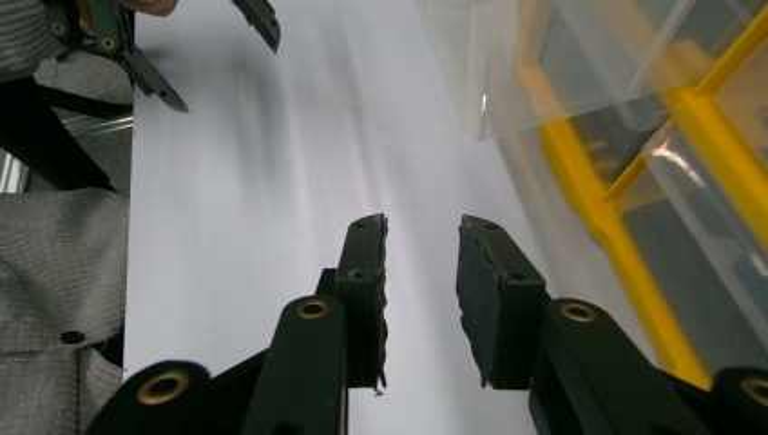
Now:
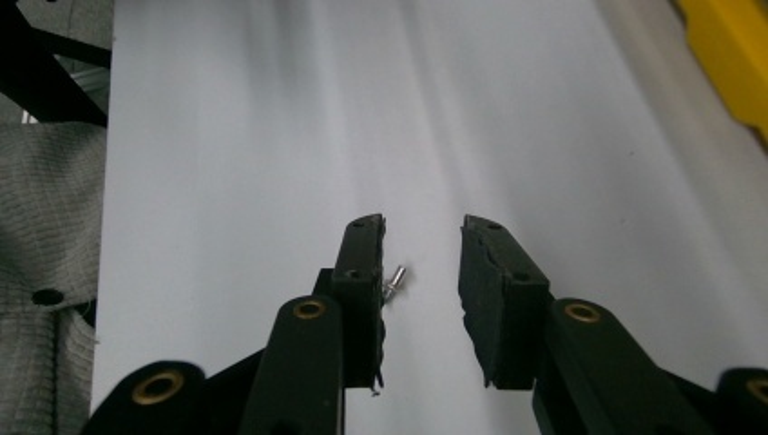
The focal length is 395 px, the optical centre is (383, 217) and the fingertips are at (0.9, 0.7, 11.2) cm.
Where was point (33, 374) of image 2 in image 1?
[64, 399]
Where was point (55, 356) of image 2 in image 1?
[78, 385]
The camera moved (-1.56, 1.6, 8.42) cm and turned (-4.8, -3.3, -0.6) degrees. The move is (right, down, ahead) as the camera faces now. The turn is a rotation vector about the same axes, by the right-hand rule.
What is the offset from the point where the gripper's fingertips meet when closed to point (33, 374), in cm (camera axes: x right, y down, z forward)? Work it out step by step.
In image 1: (64, 399)
Lens distortion: small
Without the rotation = (64, 399) rotated by (4.8, 3.3, 0.6) degrees = (108, 351)
Shift in x = 108 - 33 = 75 px
Pixels from centre = 108 - 383 = -275 px
Depth = (focal length · move right - pixels from centre · move ahead) / shift = (395 · (-1.56) - (-275) · 8.42) / 75 = (-616.2 - (-2315.5)) / 75 = 1699.3 / 75 = 22.7 cm
Right of the camera ≈ -20.3 cm
Down from the camera ≈ 9.1 cm
Offset = (right, down, depth) - fingertips = (-20.3, 9.1, 22.7) - (0.9, 0.7, 11.2) = (-21.2, 8.4, 11.5) cm
Would closing now pinch that exact spot? no
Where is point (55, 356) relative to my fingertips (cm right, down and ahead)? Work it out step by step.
In image 1: (78, 385)
Lens distortion: small
Without the rotation = (78, 385) rotated by (4.8, 3.3, 0.6) degrees = (120, 339)
Shift in x = 120 - 55 = 65 px
Pixels from centre = 120 - 383 = -263 px
Depth = (focal length · move right - pixels from centre · move ahead) / shift = (395 · (-1.56) - (-263) · 8.42) / 65 = (-616.2 - (-2214.46)) / 65 = 1598.26 / 65 = 24.6 cm
Right of the camera ≈ -20.7 cm
Down from the camera ≈ 8.7 cm
Offset = (right, down, depth) - fingertips = (-20.7, 8.7, 24.6) - (0.9, 0.7, 11.2) = (-21.6, 8.0, 13.4) cm
Would closing now pinch that exact spot? no
